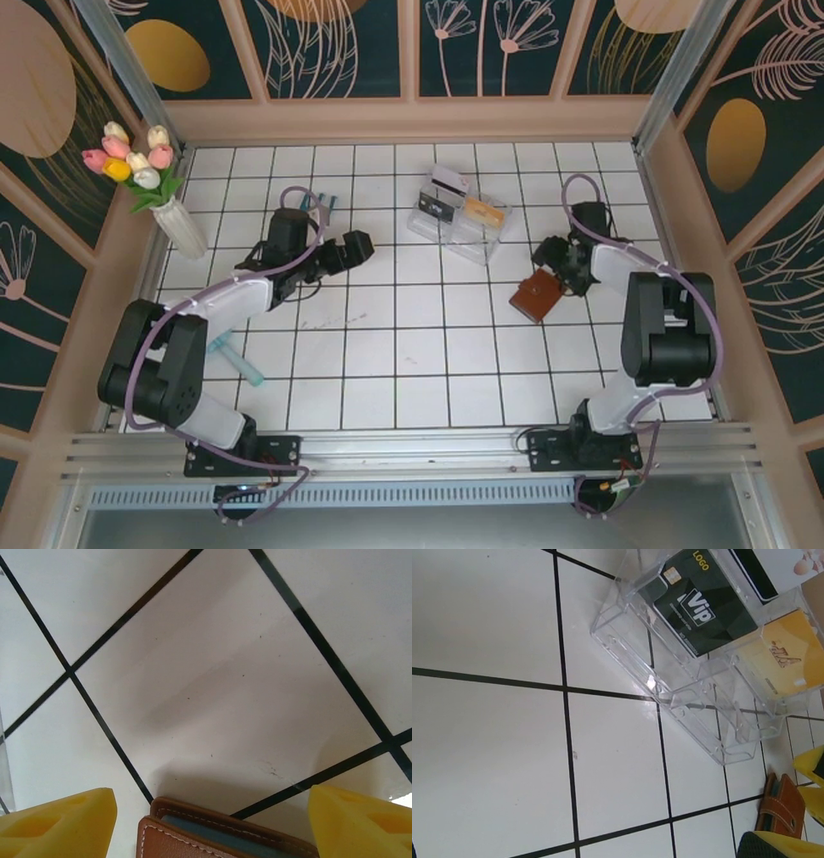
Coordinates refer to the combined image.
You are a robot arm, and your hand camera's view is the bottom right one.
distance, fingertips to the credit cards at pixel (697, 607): 22.0 cm
